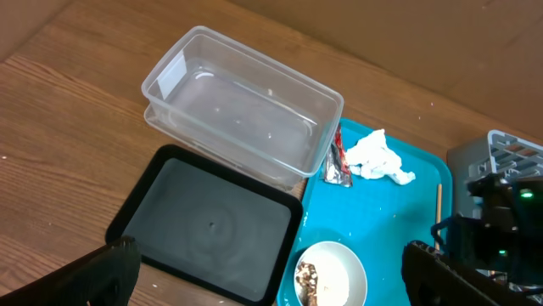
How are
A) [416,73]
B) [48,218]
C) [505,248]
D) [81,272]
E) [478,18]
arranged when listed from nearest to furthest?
[81,272], [505,248], [48,218], [478,18], [416,73]

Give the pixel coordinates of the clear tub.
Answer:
(242, 105)

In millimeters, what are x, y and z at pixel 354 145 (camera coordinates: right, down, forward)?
(177, -17, 594)

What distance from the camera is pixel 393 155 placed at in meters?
0.589

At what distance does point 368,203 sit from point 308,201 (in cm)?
12.6

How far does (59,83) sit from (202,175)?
1.064ft

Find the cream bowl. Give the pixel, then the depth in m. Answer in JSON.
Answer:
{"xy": [330, 272], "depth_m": 0.462}

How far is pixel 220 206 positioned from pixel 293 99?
261 mm

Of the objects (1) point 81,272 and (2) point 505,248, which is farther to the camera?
(2) point 505,248

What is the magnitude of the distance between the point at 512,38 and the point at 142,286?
81.4 centimetres

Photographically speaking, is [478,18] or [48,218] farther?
[478,18]

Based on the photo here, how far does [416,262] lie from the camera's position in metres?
0.088

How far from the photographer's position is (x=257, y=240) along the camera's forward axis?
0.473m

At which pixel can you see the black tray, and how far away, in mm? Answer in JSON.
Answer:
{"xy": [204, 224], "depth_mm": 466}

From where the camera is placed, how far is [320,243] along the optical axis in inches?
18.03

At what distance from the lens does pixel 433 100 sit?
0.707 meters

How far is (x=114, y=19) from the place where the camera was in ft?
1.969

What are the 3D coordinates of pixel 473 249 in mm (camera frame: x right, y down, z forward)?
(274, 130, 372)

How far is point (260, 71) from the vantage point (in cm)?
54.1

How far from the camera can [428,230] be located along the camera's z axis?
1.805ft
